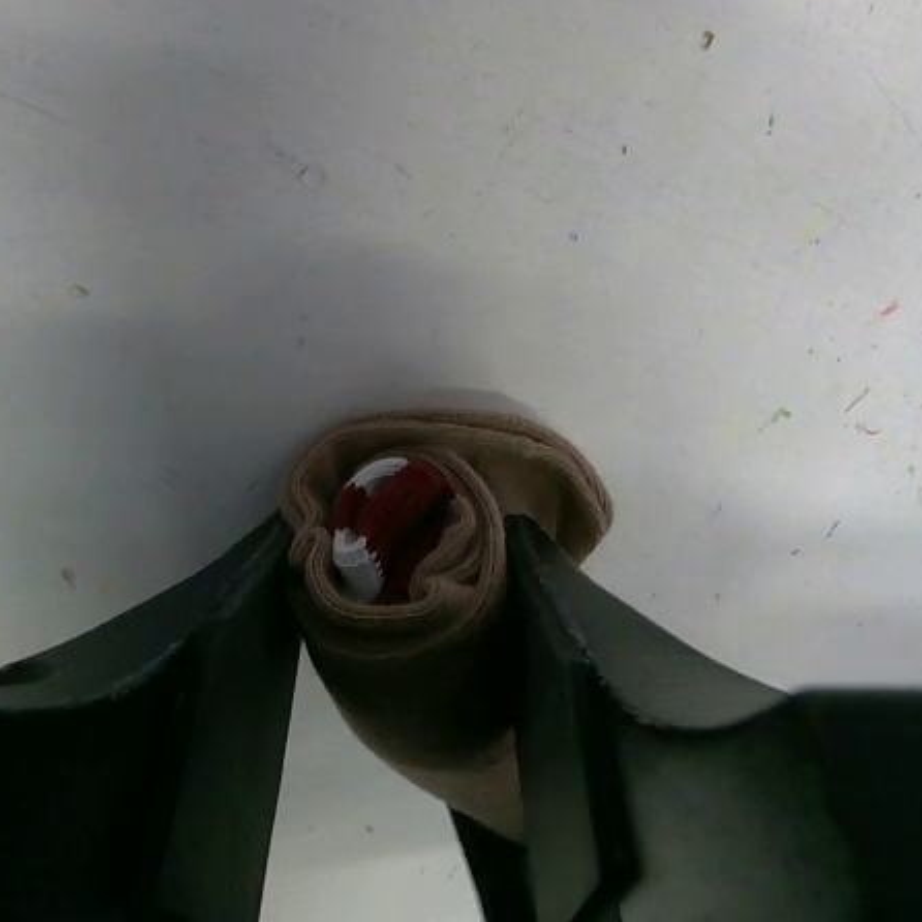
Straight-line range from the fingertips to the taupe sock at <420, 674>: 0.03 m.
